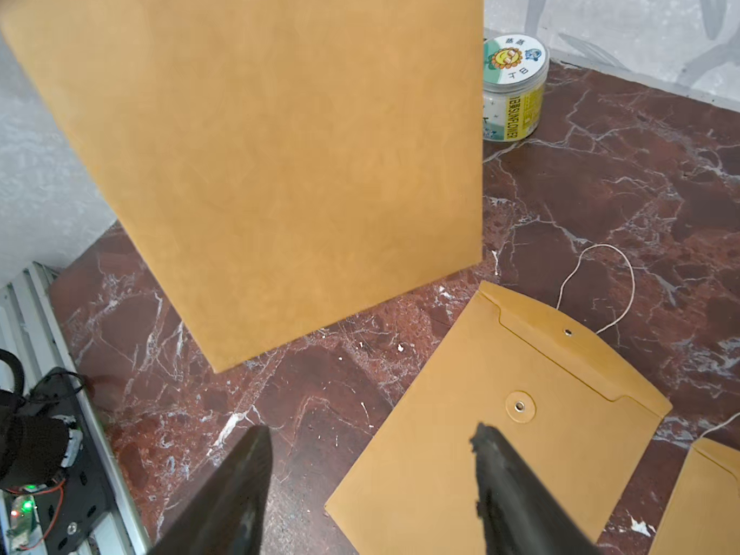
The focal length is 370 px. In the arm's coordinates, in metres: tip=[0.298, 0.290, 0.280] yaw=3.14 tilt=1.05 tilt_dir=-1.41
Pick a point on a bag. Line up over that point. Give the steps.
Bag: at (265, 131)
Spot straight below the gripper: (455, 468)
Gap right in the picture ≈ -0.041 m
Gap up in the picture ≈ 0.103 m
Picture right, in the arm's axes = (cos(yaw), sin(yaw)) = (cos(3.14), sin(3.14)) = (-1.000, 0.002)
Picture up, in the arm's axes = (-sin(yaw), cos(yaw)) = (-0.002, -1.000)
Move = gap right × picture right + gap up × picture up = -0.041 × (-1.000, 0.002) + 0.103 × (-0.002, -1.000) = (0.041, -0.103) m
Goal = tip + move = (0.298, 0.290) + (0.041, -0.103) = (0.339, 0.187) m
Length of the move = √(0.041² + (-0.103)²) = 0.111 m
Already lined up (within 0.02 m)? 0.111 ≥ 0.02, so no
